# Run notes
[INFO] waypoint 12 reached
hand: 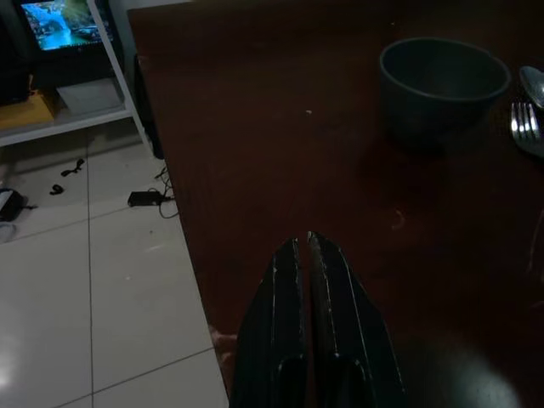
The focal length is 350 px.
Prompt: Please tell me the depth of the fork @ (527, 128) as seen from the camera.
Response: 0.337 metres.

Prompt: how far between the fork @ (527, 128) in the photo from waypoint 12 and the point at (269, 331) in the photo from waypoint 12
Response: 0.375 metres.

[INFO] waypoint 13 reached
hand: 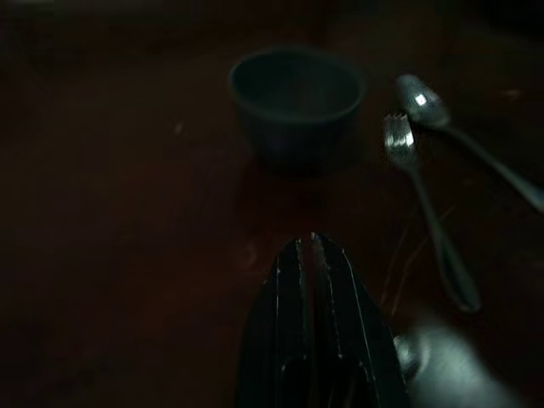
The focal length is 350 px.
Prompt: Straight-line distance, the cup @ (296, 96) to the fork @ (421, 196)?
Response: 0.135 metres.

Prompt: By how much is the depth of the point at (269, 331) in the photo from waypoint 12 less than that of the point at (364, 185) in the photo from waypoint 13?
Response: 0.222 metres.

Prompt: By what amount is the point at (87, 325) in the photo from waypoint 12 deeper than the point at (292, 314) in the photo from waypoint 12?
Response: 0.840 metres.

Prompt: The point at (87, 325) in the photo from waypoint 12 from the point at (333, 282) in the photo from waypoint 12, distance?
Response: 1.029 metres.

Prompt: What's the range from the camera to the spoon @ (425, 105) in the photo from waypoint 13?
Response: 0.353 metres.

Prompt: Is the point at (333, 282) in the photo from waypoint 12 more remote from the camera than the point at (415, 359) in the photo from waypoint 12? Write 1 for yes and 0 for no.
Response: 0

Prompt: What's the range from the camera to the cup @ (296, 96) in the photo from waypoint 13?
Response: 0.305 metres.

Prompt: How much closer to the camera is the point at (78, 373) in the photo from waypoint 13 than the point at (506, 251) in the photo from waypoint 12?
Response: 0.064 metres.

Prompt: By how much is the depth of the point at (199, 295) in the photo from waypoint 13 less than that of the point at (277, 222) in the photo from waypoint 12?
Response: 0.046 metres.

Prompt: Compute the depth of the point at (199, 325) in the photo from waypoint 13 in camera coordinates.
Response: 0.206 metres.

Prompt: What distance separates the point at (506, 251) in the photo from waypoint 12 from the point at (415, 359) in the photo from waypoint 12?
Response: 0.113 metres.

